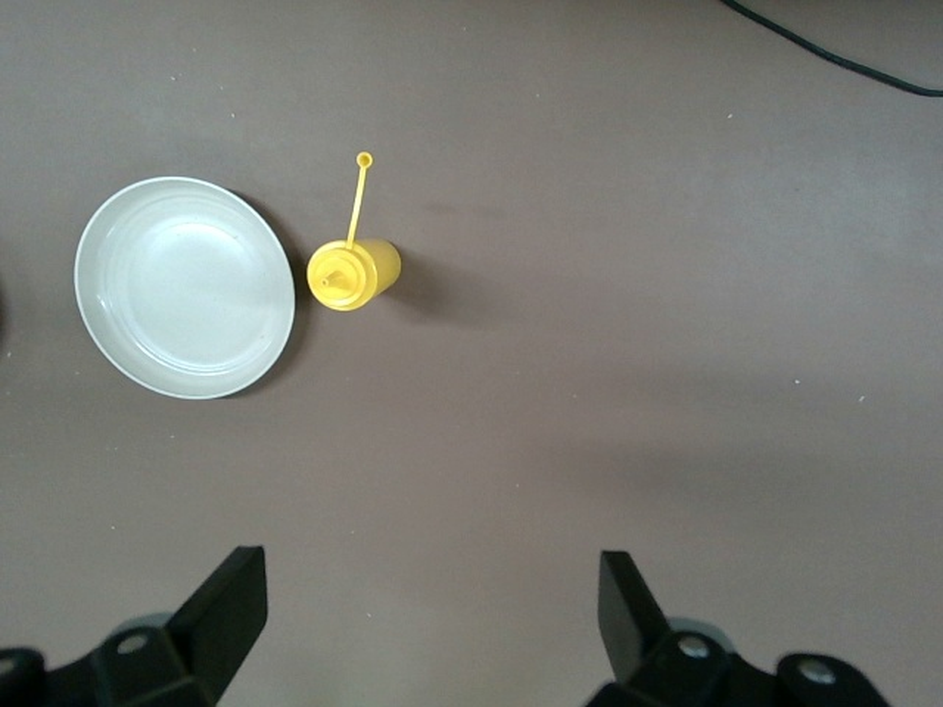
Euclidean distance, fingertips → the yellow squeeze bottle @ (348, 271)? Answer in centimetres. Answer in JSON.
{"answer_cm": 24.8}
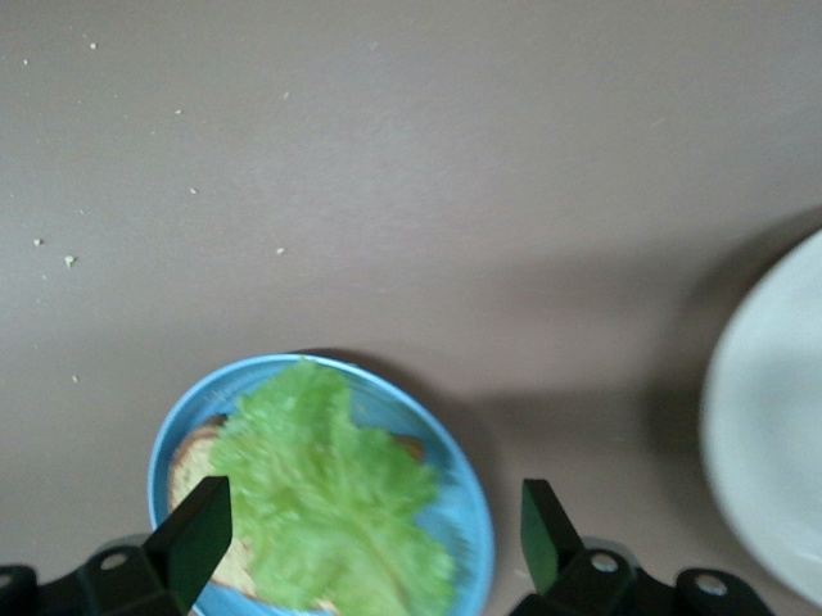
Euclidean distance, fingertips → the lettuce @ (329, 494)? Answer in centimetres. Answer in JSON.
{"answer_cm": 9.4}
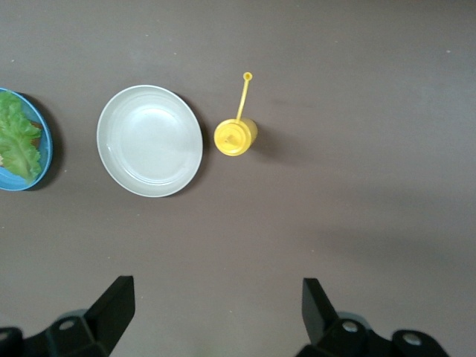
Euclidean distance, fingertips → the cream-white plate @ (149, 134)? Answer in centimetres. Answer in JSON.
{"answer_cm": 41.7}
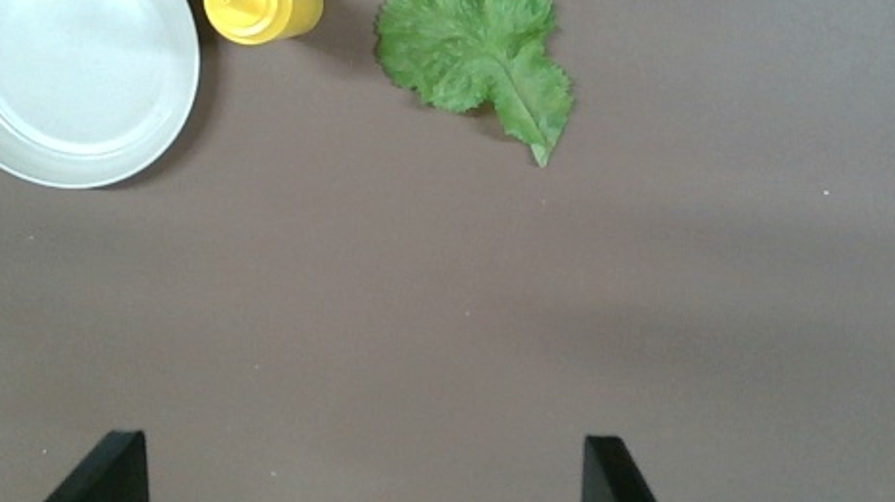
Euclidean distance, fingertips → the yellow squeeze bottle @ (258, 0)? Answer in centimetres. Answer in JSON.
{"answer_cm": 27.8}
